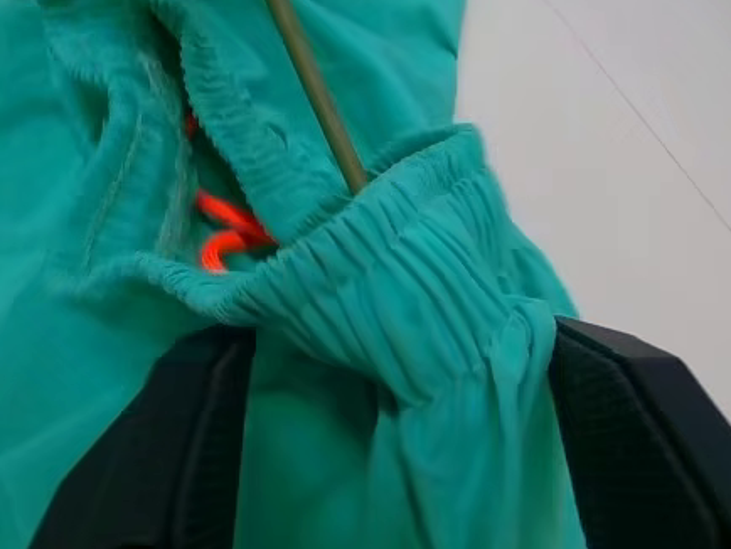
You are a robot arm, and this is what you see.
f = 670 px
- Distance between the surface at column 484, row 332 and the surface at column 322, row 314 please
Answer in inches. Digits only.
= 0.9
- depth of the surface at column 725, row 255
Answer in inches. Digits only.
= 12.6
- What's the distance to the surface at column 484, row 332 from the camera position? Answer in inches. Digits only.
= 3.8
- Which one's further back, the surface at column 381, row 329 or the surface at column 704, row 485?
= surface at column 381, row 329
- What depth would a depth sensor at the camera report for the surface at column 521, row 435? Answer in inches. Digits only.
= 3.7
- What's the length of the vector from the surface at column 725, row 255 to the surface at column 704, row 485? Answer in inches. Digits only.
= 11.5
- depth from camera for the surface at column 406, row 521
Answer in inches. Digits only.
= 3.8
